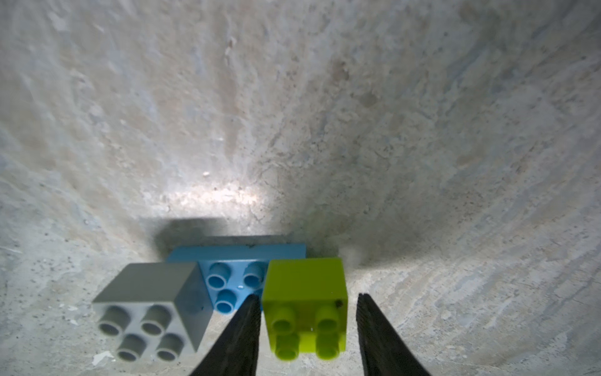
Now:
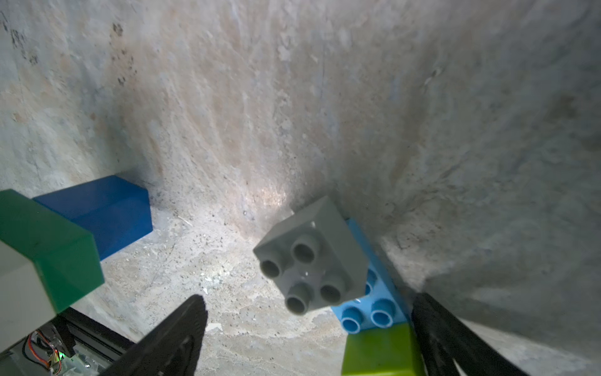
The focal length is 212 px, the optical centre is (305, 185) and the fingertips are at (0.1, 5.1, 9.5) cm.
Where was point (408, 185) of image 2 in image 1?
[244, 158]
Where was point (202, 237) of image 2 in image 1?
[43, 263]
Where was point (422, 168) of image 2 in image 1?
[251, 140]
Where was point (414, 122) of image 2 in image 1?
[229, 95]
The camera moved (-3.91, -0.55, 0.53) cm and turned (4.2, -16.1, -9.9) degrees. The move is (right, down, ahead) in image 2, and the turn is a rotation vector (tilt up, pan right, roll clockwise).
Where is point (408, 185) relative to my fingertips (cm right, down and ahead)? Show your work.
Match in image 1: (244, 158)
Lens distortion: small
Corrected for the turn = (244, 158) rotated by (-4.2, 16.1, 9.9) degrees = (309, 170)
Parallax in x = 309 - 408 = -99 px
Pixels from centre = 309 - 305 = 4 px
Depth = (focal length · move right - pixels from centre · move ahead) / parallax = (212 · (-3.91) - 4 · 0.53) / (-99) = (-828.92 - 2.12) / (-99) = -831.04 / (-99) = 8.4 cm
Right of the camera = (x - centre x) · depth / focal length = (408 - 305) · 8.4 / 212 = 4.1 cm
Down from the camera = (y - centre y) · depth / focal length = (185 - 185) · 8.4 / 212 = 0.0 cm
Offset = (right, down, depth) - fingertips = (4.1, 0.0, 8.4) - (0.1, 5.1, 9.5) = (4.0, -5.1, -1.1) cm
Between the fingers? no
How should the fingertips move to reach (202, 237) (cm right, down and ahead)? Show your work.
Match in image 1: (43, 263)
Lens distortion: small
Corrected for the turn = (43, 263) rotated by (-4.2, 16.1, 9.9) degrees = (146, 228)
Parallax in x = 146 - 202 = -56 px
Pixels from centre = 146 - 305 = -159 px
Depth = (focal length · move right - pixels from centre · move ahead) / parallax = (212 · (-3.91) - (-159) · 0.53) / (-56) = (-828.92 - (-84.27)) / (-56) = -744.65 / (-56) = 13.3 cm
Right of the camera ≈ -6.5 cm
Down from the camera ≈ 3.1 cm
Offset = (right, down, depth) - fingertips = (-6.5, 3.1, 13.3) - (0.1, 5.1, 9.5) = (-6.6, -2.0, 3.8) cm
Between the fingers? no
